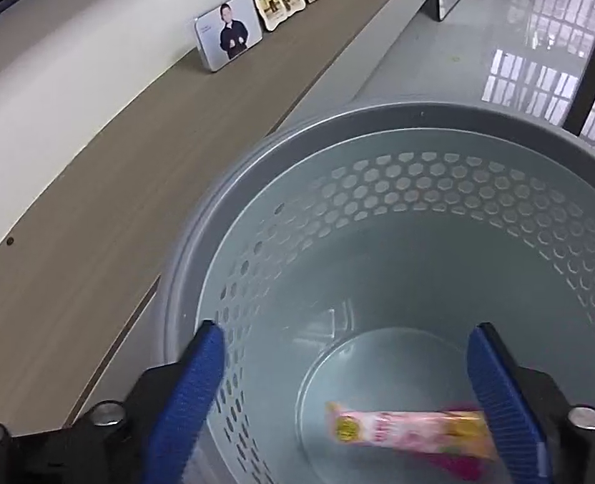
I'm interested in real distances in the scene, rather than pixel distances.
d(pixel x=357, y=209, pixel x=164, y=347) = 16.3 cm.
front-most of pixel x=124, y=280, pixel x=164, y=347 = Pixel x=164, y=347.
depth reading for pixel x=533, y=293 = 28.2 cm.
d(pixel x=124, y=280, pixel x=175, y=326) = 43.9 cm.
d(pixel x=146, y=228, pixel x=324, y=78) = 47.2 cm.
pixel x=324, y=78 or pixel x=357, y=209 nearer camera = Pixel x=357, y=209.
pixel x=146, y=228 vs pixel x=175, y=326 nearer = Pixel x=175, y=326.
